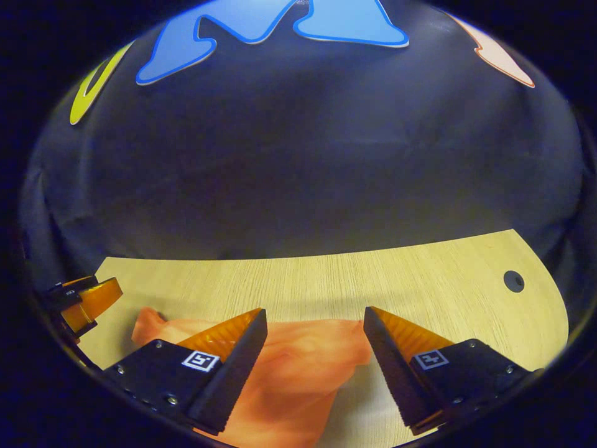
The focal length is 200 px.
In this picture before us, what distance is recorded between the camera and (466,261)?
0.27 meters

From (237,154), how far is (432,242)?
38.5 cm

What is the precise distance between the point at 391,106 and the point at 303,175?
0.509 feet

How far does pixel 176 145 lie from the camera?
0.22 metres

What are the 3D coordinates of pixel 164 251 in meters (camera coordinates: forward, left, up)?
(0.333, 0.271, -0.059)

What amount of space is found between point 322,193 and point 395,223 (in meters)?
0.14

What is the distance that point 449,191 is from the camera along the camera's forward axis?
10.17 inches

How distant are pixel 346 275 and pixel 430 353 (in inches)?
9.53

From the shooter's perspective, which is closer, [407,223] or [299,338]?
[299,338]

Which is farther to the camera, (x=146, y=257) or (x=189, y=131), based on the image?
(x=146, y=257)

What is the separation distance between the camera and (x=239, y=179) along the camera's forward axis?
26.0 centimetres

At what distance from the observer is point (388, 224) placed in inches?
12.14

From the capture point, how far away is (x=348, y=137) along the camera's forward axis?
21.7cm

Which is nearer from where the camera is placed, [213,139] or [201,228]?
[213,139]

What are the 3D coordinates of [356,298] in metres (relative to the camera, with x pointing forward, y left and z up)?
(0.252, -0.080, -0.118)

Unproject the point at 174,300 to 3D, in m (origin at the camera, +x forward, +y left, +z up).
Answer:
(0.275, 0.220, -0.146)

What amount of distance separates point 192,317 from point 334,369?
0.22 meters

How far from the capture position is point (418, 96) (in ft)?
0.54

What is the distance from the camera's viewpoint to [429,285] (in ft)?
0.79

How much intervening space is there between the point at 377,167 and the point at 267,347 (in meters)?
0.30

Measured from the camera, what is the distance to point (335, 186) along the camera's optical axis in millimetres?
266
